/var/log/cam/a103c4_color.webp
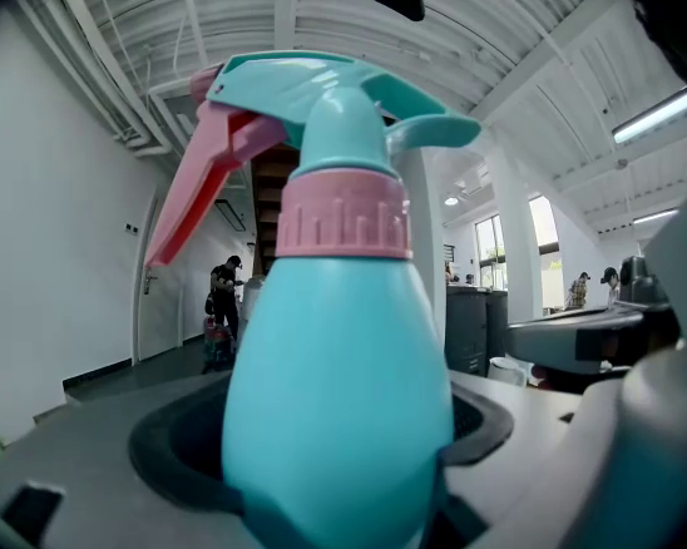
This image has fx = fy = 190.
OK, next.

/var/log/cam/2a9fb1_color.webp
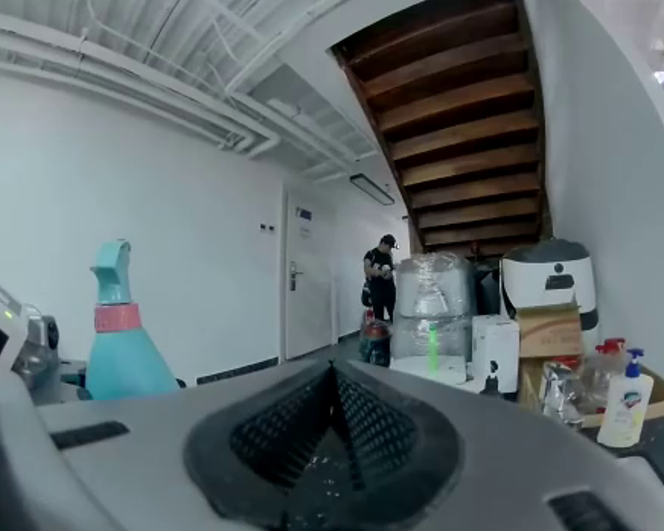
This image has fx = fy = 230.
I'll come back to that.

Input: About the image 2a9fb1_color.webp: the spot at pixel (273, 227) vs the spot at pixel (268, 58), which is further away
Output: the spot at pixel (273, 227)
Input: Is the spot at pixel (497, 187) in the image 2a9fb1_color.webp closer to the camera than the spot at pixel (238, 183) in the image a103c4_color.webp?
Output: yes
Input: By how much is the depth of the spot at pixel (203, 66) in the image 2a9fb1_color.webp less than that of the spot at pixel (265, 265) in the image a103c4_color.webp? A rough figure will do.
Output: 4ft
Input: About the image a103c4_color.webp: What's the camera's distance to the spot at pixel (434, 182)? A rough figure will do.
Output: 4ft
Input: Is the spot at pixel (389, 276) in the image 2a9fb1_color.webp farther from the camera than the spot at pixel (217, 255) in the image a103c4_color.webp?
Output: no
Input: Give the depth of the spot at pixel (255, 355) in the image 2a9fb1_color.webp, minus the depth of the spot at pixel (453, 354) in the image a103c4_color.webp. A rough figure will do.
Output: 3ft
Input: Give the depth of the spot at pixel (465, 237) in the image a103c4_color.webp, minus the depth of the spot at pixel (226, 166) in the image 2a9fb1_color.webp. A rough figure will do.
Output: 13ft
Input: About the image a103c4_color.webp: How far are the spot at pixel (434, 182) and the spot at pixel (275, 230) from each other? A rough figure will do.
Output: 6ft
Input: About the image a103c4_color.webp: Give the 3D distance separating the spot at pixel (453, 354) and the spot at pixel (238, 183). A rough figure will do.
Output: 10ft
